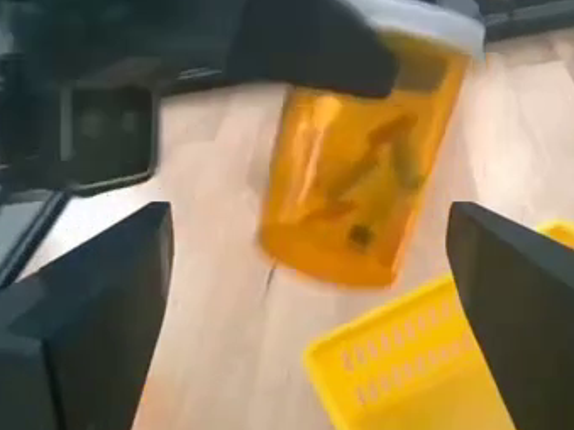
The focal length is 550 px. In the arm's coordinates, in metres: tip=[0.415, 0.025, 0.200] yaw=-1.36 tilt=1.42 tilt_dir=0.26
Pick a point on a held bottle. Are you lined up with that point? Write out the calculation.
Held bottle: pixel (363, 166)
Spot straight below the gripper: below the picture
Gap right in the picture: about 0.011 m
Gap up in the picture: about 0.024 m
Picture right, in the arm's axes = (cos(yaw), sin(yaw)) = (cos(-1.36), sin(-1.36)) = (0.209, -0.978)
Picture up, in the arm's axes = (-sin(yaw), cos(yaw)) = (0.978, 0.209)
Move = gap right * picture right + gap up * picture up = 0.011 * (0.209, -0.978) + 0.024 * (0.978, 0.209) = (0.026, -0.006) m
New position = tip + move = (0.415, 0.025) + (0.026, -0.006) = (0.441, 0.019) m
Length of the move = sqrt(0.026^2 + (-0.006)^2) = 0.027 m
Lined up (within 0.02 m)? 0.027 >= 0.02, so no
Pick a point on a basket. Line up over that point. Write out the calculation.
Basket: pixel (439, 342)
Spot straight below the gripper: below the picture
Gap right in the picture: about 0.031 m
Gap up in the picture: about 0.109 m
Picture right, in the arm's axes = (cos(yaw), sin(yaw)) = (cos(-1.36), sin(-1.36)) = (0.209, -0.978)
Picture up, in the arm's axes = (-sin(yaw), cos(yaw)) = (0.978, 0.209)
Move = gap right * picture right + gap up * picture up = 0.031 * (0.209, -0.978) + 0.109 * (0.978, 0.209) = (0.113, -0.008) m
New position = tip + move = (0.415, 0.025) + (0.113, -0.008) = (0.528, 0.017) m
Length of the move = sqrt(0.113^2 + (-0.008)^2) = 0.113 m
Lined up already (within 0.02 m)? 0.113 >= 0.02, so no
